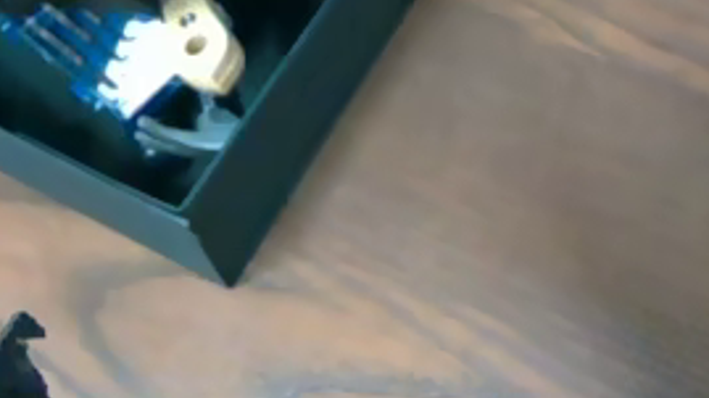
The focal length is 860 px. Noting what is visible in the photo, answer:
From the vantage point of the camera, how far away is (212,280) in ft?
1.309

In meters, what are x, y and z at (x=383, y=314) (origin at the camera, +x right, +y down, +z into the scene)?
(0.014, 0.051, 0.389)

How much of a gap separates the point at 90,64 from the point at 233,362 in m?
0.155

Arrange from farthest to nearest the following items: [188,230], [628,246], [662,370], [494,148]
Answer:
[494,148] > [628,246] > [662,370] > [188,230]

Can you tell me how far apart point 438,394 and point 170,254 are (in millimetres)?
132

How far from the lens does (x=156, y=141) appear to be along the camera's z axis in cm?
40.0

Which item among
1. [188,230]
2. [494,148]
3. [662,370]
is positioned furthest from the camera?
[494,148]

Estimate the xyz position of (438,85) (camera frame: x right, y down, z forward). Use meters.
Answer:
(0.044, -0.059, 0.437)

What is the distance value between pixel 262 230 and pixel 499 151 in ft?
0.394

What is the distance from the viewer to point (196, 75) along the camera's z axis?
13.38 inches

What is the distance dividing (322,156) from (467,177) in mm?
71

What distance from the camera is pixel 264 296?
0.396 m

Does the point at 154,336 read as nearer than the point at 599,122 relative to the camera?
Yes

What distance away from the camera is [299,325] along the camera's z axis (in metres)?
0.389

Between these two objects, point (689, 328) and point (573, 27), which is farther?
point (573, 27)

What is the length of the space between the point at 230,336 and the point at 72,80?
0.142 metres

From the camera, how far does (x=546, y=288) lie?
1.274 ft

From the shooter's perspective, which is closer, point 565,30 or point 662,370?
point 662,370

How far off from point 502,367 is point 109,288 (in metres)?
0.177

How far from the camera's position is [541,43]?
444mm

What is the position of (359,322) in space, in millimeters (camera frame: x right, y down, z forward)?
(4, 54, 388)

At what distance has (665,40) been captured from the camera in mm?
440

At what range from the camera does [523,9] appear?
1.487 ft
